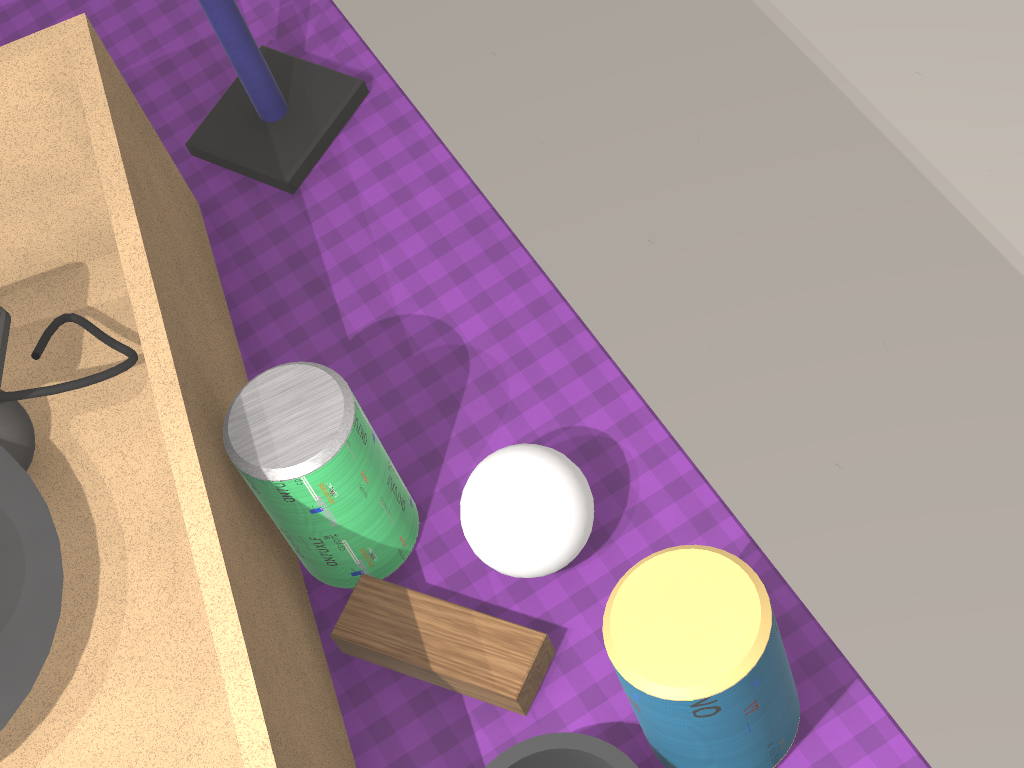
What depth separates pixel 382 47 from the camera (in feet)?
7.23

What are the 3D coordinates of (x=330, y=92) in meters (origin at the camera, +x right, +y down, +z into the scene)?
(-0.108, -0.174, 1.241)

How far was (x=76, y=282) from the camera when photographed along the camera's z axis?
1.23m

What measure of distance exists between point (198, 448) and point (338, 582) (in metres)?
0.15

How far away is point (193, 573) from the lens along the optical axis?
1.10m

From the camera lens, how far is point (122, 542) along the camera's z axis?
1.12 metres

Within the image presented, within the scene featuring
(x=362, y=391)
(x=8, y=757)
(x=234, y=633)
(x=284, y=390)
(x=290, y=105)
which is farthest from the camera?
(x=290, y=105)

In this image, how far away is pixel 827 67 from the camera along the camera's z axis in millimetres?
2047

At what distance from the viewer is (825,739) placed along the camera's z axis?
0.97m

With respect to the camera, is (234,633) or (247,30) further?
(247,30)

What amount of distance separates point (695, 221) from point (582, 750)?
1.10 meters

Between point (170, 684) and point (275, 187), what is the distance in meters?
0.32

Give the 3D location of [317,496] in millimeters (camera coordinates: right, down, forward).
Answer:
(-93, 54, 991)

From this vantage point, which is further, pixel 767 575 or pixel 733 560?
pixel 767 575

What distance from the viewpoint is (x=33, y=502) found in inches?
42.57

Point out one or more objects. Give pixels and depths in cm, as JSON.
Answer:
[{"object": "can", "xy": [321, 473], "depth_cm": 97.8}]

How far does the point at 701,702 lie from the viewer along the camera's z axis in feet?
2.90

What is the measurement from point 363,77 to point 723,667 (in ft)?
1.71
